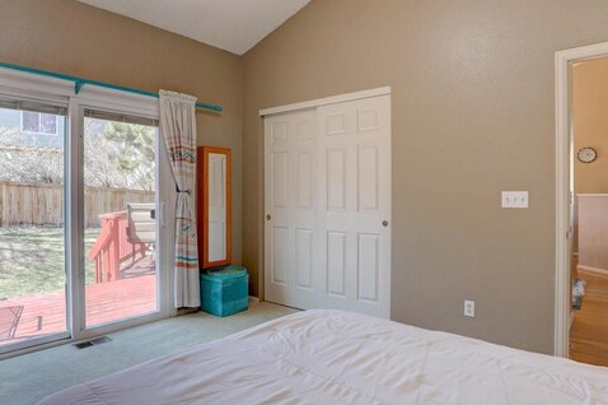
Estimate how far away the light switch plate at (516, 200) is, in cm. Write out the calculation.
Opposite edges: (500, 199), (528, 199)
Real size ≈ 20.0 cm
Size in the image = 528 − 500 = 28 px
Focal length ≈ 390 px
Depth = focal length × real size ÷ size in the image = 390 × 20.0 ÷ 28 = 278.6 cm
